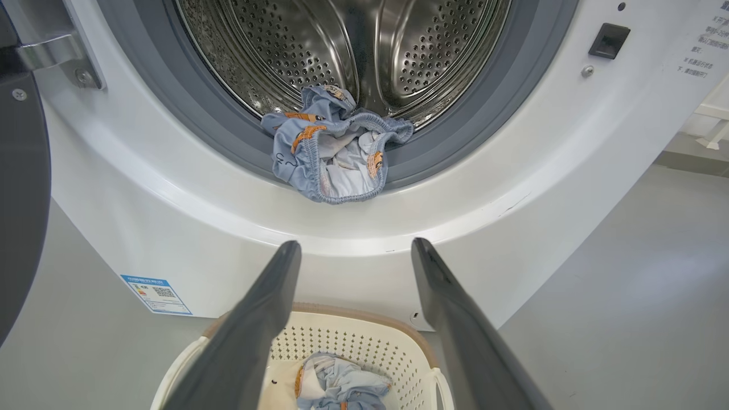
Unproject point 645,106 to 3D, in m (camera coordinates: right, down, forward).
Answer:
(0.227, -0.073, 0.210)

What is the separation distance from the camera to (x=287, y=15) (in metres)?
0.517

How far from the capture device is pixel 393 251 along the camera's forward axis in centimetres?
33.6

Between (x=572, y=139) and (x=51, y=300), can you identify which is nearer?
(x=572, y=139)

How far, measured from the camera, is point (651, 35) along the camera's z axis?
0.611 feet

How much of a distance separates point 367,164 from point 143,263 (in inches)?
12.72

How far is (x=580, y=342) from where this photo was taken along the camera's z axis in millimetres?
510

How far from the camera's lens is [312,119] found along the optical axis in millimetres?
334

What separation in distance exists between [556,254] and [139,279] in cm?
55.6

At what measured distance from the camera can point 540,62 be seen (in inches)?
8.15

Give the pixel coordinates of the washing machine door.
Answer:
[23,199]

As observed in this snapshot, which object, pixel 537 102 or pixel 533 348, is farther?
pixel 533 348

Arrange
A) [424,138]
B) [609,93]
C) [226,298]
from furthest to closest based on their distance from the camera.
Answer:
[226,298] > [424,138] > [609,93]

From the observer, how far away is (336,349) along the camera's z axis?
427 millimetres

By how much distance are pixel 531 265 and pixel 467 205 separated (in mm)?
137

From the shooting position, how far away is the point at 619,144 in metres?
0.234

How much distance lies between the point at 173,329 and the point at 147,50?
1.544ft

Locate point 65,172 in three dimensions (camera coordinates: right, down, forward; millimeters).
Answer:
(-287, -25, 259)
